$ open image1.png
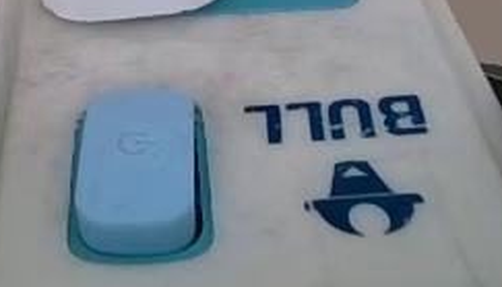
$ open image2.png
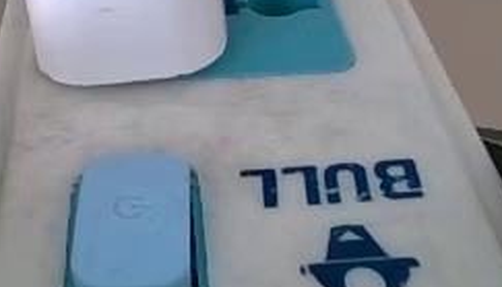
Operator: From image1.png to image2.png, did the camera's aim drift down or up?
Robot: up
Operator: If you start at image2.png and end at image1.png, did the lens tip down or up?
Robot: down
